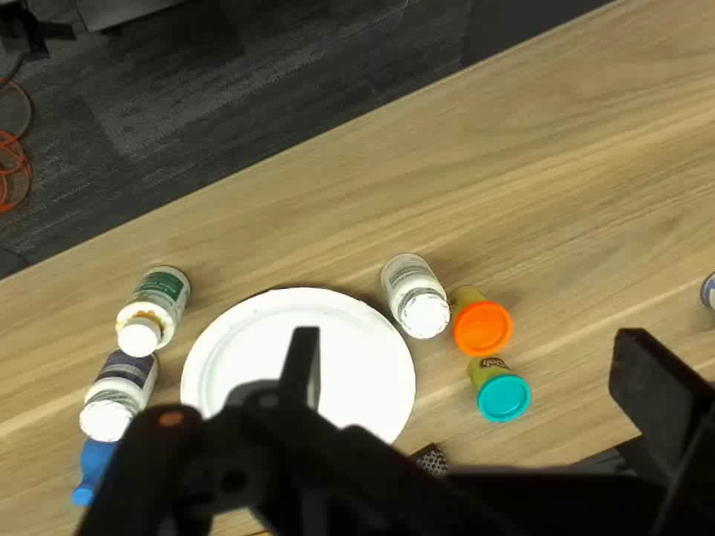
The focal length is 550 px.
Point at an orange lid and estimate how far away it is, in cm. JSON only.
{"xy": [483, 321], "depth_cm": 47.3}
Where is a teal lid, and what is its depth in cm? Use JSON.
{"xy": [503, 393], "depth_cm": 51.1}
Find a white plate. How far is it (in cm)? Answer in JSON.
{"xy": [238, 352], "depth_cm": 49.3}
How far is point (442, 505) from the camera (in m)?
0.077
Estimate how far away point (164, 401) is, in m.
0.522
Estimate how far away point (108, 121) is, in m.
1.411
